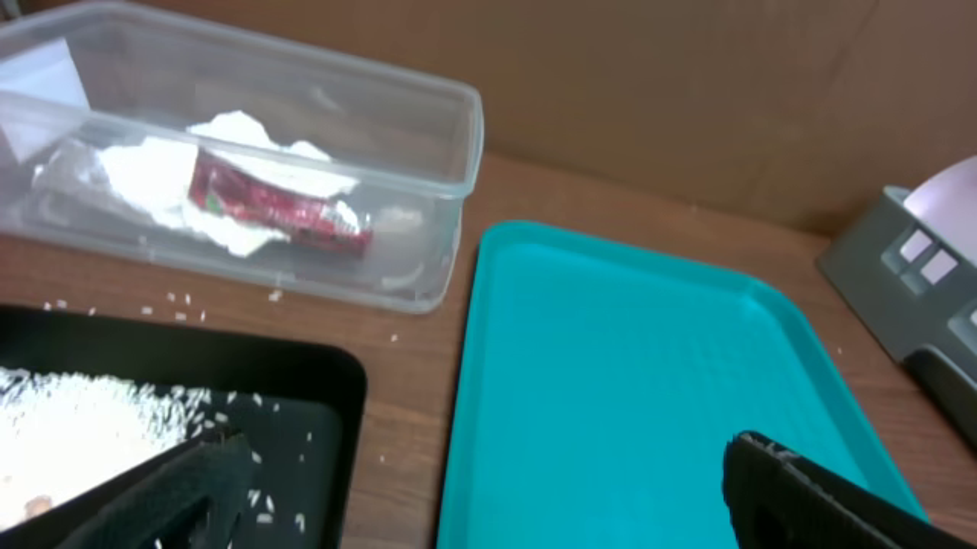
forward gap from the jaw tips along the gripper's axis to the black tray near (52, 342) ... 0.138m
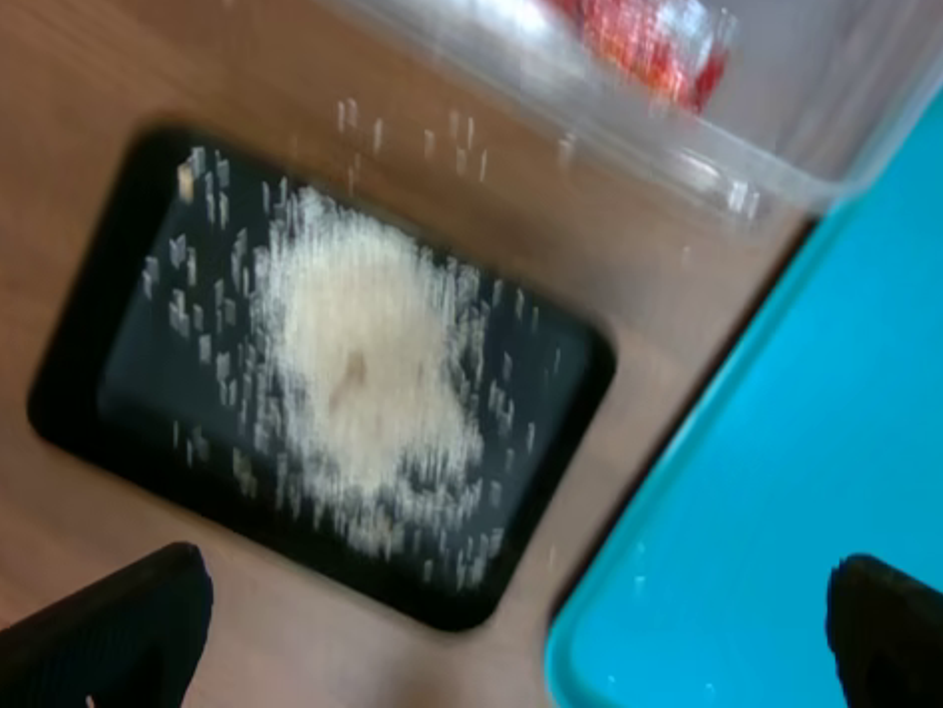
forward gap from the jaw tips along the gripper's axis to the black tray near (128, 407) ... 0.247m
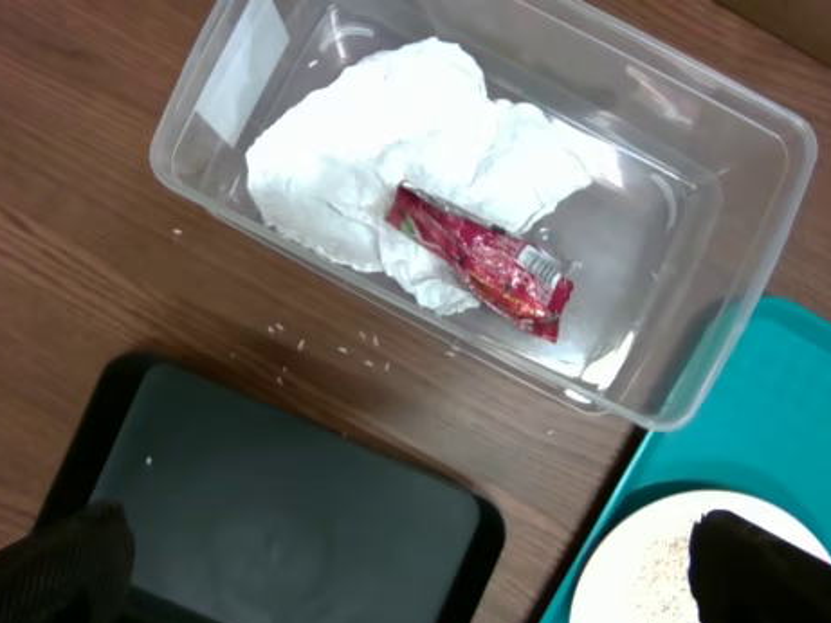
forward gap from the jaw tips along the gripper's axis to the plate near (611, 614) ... 0.196m
